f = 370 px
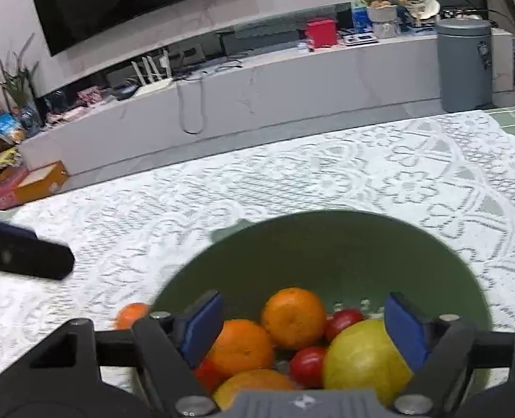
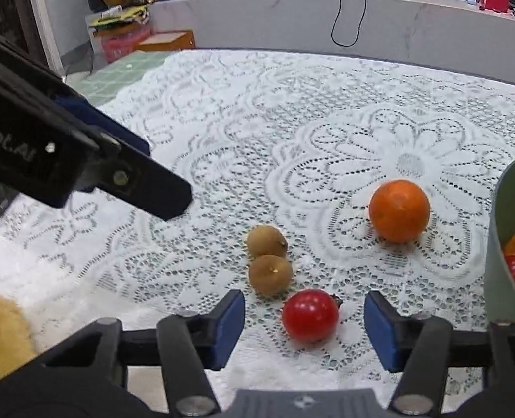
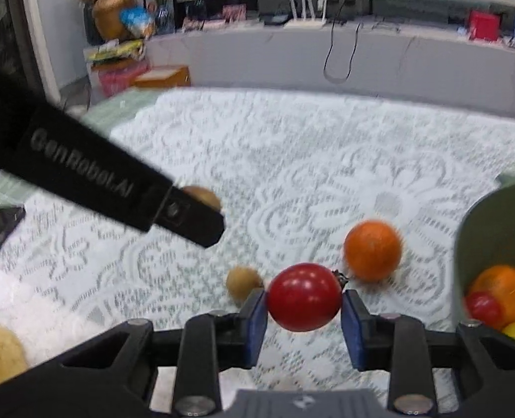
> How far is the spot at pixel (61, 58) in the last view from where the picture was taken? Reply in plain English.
Along the camera's viewing axis, the spot at pixel (61, 58) in the last view is 2.375 m out.
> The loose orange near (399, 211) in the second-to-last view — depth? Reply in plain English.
The camera sees the loose orange near (399, 211) in the second-to-last view at a depth of 0.234 m.
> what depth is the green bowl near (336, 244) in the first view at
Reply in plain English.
Looking through the camera, the green bowl near (336, 244) in the first view is about 0.258 m away.
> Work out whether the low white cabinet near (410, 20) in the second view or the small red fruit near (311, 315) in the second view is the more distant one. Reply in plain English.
Checking the low white cabinet near (410, 20) in the second view against the small red fruit near (311, 315) in the second view, the farther from the camera turns out to be the low white cabinet.
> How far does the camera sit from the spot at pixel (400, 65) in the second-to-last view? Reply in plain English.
The depth at the spot at pixel (400, 65) in the second-to-last view is 0.500 m.
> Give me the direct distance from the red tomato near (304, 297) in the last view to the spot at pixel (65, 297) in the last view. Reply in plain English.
Straight-line distance, the red tomato near (304, 297) in the last view to the spot at pixel (65, 297) in the last view: 0.250 m.
